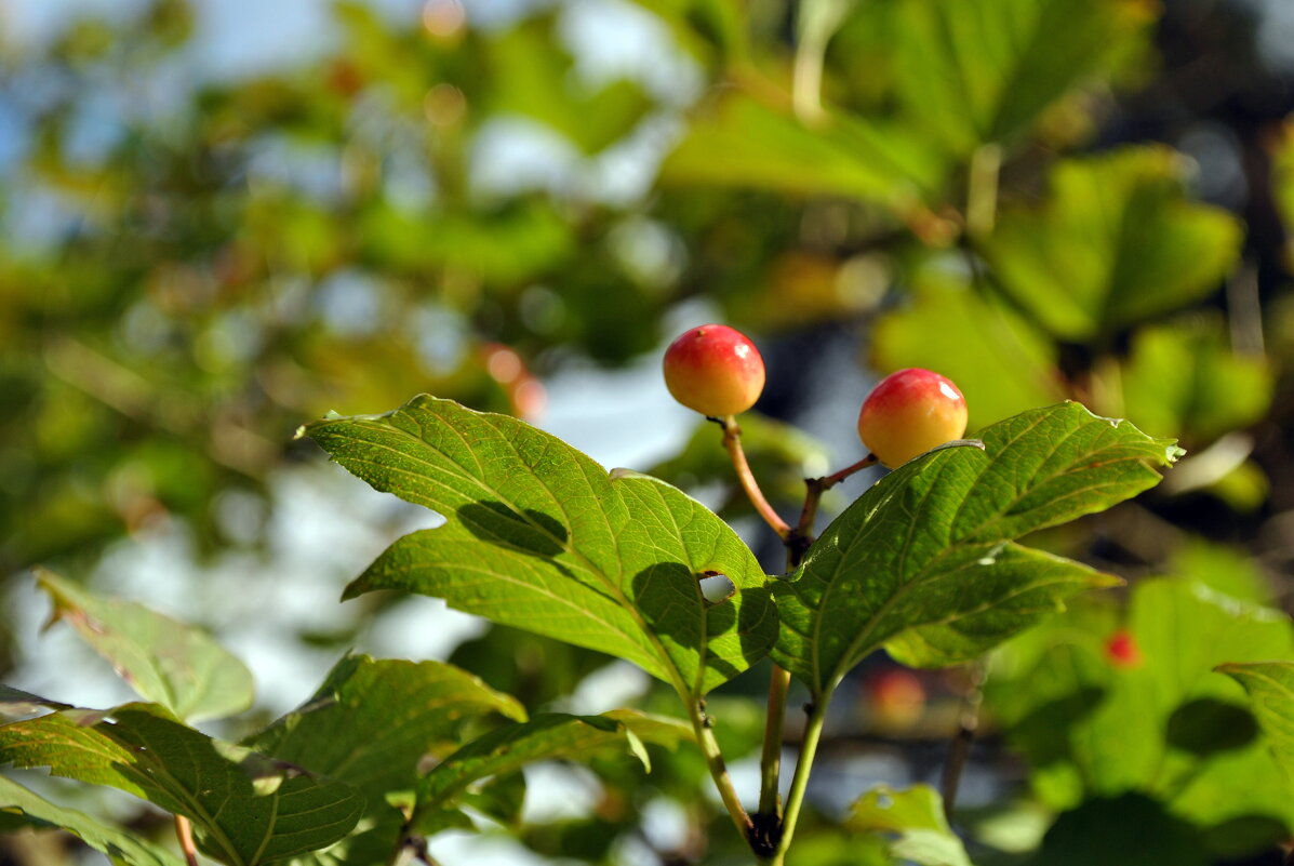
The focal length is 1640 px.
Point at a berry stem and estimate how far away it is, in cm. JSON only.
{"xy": [749, 477], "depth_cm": 15.2}
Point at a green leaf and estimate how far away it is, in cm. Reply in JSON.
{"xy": [557, 543], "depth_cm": 14.4}
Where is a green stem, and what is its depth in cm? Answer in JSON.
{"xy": [801, 776], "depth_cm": 14.5}
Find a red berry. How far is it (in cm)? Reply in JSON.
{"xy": [911, 415], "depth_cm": 14.5}
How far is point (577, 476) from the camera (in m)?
0.140
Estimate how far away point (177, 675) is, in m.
0.173
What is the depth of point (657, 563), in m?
0.144
